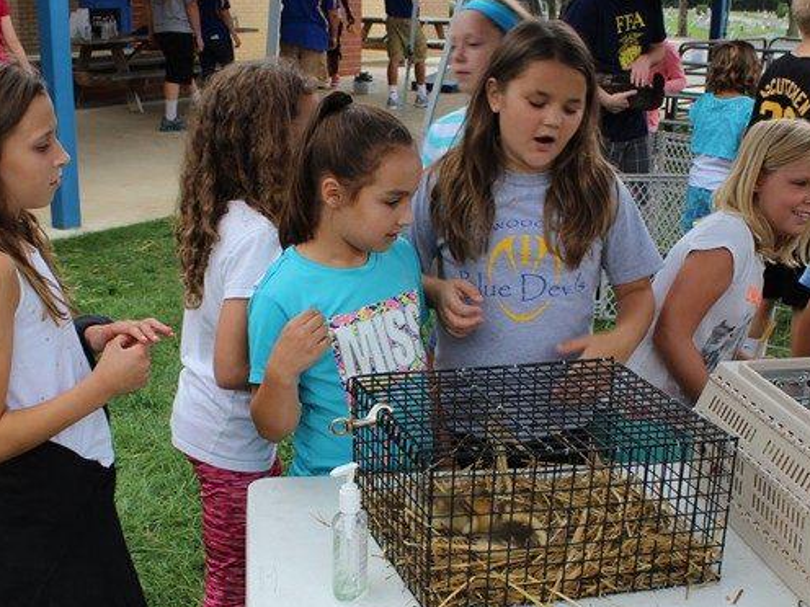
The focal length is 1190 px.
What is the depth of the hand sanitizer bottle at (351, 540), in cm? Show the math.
Edges: (348, 463), (350, 601)
Actual size ≈ 21.6 cm
Size in the image = √((350 − 348)² + (601 − 463)²) = 138 px
Depth = focal length × actual size ÷ size in the image = 1190 × 21.6 ÷ 138 = 186.3 cm
